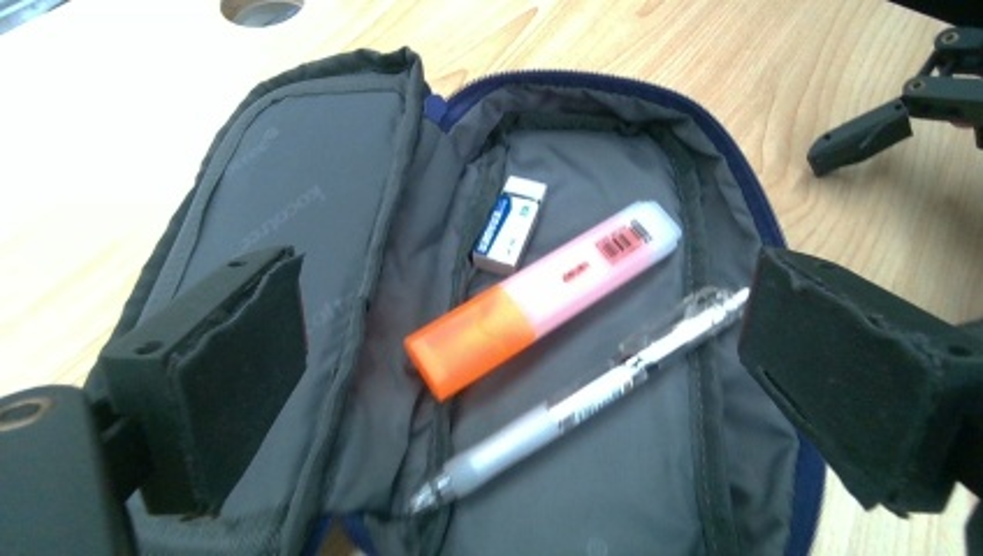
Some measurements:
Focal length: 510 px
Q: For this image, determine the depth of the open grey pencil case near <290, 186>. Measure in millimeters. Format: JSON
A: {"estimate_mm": 199}
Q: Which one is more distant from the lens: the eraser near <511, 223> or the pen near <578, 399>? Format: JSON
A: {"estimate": "eraser"}
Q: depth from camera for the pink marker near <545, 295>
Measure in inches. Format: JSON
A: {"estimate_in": 7.1}
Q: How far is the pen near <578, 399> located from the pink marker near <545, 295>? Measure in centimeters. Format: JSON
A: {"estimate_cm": 3.8}
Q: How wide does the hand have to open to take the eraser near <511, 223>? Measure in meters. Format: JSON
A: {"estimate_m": 0.017}
